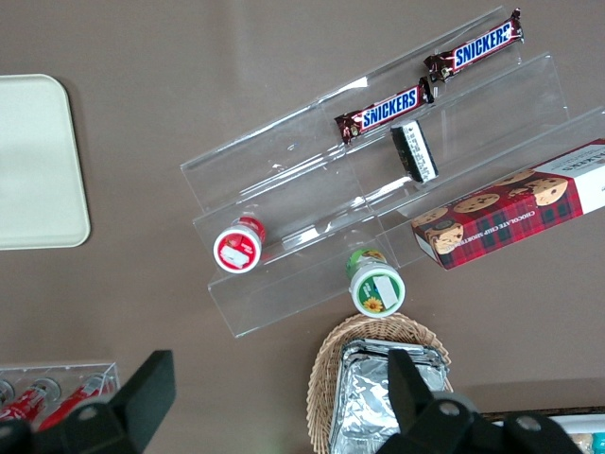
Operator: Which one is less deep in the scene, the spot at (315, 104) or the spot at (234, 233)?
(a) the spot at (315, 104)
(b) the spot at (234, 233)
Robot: b
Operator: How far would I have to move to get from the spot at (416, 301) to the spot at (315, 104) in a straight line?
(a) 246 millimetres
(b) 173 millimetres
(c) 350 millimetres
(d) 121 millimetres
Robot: c
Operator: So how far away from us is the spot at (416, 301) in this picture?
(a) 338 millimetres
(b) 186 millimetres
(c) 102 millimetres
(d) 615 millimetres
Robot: d
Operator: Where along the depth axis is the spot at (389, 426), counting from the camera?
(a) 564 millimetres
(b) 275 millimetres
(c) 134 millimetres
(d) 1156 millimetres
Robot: a
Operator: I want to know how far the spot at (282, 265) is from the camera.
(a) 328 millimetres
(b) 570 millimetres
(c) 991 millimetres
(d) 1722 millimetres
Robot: b
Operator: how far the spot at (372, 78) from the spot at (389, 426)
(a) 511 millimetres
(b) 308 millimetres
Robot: a
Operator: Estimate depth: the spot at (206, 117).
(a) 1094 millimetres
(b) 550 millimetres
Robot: b
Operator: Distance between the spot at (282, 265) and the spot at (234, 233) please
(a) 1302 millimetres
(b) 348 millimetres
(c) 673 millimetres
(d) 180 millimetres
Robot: d
